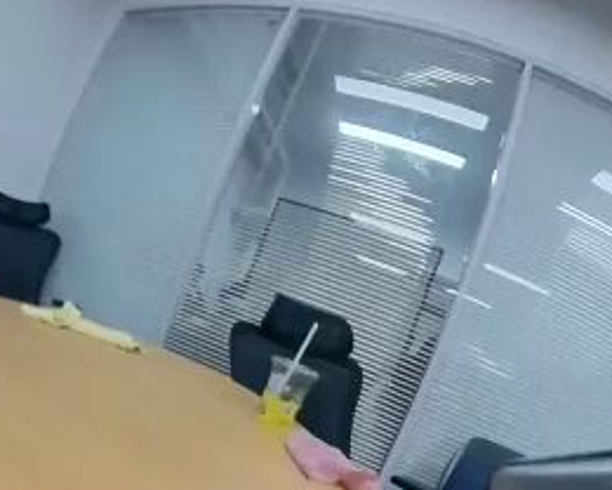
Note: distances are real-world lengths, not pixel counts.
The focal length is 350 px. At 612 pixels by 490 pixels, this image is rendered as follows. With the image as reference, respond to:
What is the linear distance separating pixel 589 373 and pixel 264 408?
130.8 centimetres

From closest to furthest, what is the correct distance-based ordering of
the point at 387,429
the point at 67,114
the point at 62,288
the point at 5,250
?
the point at 387,429 → the point at 5,250 → the point at 62,288 → the point at 67,114

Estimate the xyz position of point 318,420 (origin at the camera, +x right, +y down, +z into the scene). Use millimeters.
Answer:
(51, 571, 1075)

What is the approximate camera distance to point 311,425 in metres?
1.064

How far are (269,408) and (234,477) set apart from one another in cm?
25.8

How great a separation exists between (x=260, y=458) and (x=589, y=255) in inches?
58.74

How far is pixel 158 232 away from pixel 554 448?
74.21 inches

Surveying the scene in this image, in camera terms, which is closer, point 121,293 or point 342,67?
point 121,293

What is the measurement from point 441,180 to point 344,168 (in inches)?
15.44

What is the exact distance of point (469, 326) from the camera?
126.8 cm

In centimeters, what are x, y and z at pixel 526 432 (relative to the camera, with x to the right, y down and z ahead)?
(85.9, 63.7, 111.1)

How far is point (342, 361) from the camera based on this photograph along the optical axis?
1.223 metres

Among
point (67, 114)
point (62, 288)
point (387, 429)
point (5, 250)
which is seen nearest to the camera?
point (387, 429)

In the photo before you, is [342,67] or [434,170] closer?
[434,170]

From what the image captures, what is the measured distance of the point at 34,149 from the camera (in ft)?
5.795

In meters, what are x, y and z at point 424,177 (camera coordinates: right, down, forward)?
(0.478, -0.285, 1.497)

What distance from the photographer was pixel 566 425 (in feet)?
3.586

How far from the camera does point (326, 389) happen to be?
1.134 meters

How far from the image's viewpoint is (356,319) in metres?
1.376

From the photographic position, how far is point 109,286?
1547 millimetres

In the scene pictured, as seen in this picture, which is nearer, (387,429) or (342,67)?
(387,429)

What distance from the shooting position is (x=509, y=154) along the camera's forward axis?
4.701ft

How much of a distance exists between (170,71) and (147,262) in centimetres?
103.4
